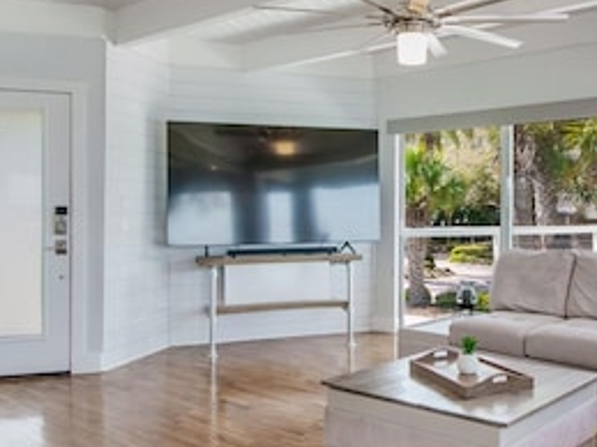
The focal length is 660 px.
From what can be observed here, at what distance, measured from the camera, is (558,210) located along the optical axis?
5409 millimetres

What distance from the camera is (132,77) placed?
19.0 feet

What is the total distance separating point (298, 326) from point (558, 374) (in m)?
3.65

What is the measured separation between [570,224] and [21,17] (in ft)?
14.9

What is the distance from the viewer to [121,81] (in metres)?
5.67

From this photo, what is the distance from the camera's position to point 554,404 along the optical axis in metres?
2.75

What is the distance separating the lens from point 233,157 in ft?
19.6

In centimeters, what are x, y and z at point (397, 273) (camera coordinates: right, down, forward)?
(102, 49, 648)

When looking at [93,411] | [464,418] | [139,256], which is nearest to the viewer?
[464,418]

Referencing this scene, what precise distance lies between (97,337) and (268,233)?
1.57 meters

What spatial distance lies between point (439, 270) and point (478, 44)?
219 centimetres

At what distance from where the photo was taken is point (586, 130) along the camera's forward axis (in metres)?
5.14

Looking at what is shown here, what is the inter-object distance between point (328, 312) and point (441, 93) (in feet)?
7.88

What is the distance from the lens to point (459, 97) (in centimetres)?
581

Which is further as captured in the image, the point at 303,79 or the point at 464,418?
the point at 303,79

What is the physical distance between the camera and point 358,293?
662cm

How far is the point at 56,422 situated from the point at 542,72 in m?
4.29

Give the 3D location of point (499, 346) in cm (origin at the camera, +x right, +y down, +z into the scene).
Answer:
(129, 79, 404)

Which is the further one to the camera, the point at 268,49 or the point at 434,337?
the point at 268,49

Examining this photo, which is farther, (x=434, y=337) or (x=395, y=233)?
(x=395, y=233)

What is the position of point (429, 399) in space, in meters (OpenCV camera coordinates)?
(0.58, 0.77, 2.82)

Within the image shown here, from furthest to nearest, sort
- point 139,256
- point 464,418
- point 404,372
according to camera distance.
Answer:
point 139,256 > point 404,372 > point 464,418

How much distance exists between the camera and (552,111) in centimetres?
509
